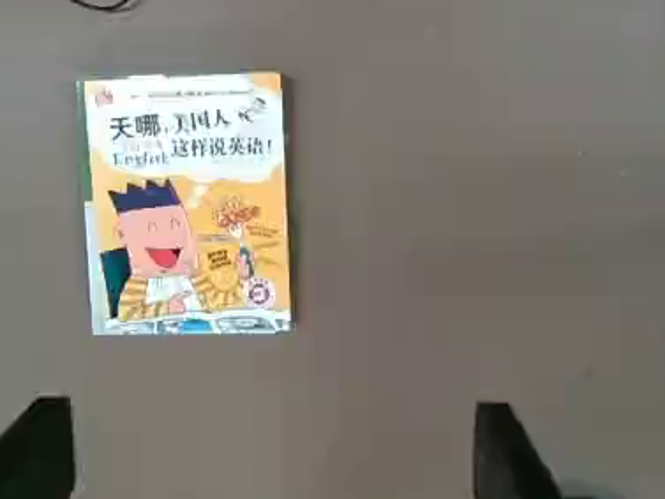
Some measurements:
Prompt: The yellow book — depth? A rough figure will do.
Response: 618mm

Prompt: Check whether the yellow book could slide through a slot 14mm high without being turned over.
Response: No

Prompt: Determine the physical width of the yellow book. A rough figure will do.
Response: 185mm

